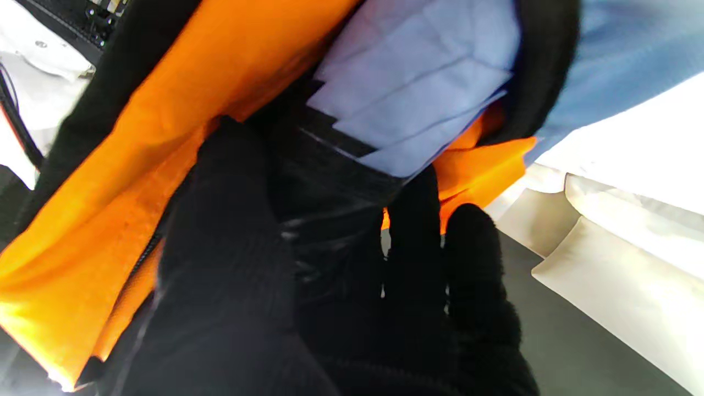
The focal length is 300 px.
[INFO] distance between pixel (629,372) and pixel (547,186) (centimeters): 34.1
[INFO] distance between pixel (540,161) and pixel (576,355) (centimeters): 32.4
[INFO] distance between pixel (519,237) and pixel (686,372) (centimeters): 29.9
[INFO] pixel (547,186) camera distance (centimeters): 61.8
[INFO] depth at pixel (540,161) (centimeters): 44.3
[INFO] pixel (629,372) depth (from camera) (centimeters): 44.2
